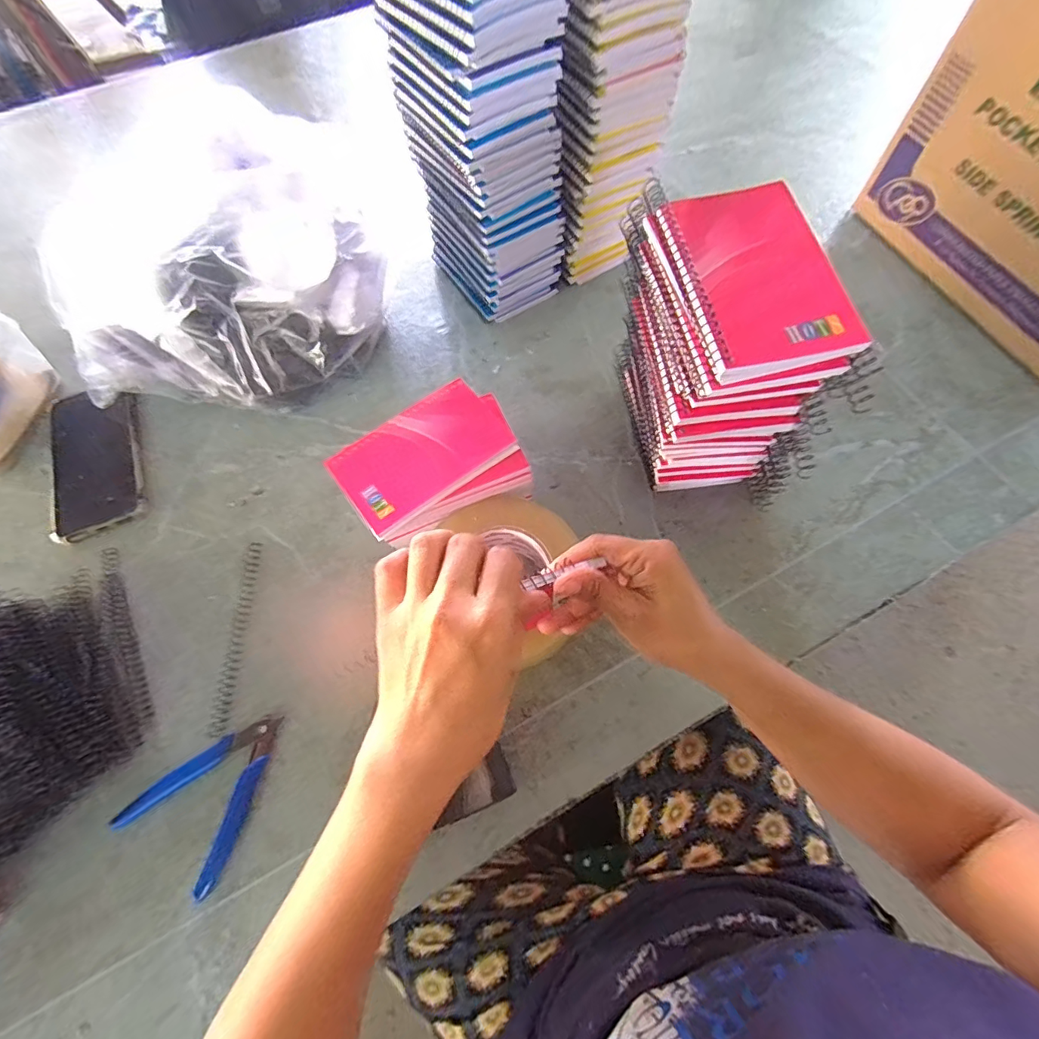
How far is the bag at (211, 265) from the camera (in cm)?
49.5
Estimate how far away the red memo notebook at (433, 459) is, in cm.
38.7
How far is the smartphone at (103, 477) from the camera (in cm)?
48.0
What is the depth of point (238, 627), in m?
0.41
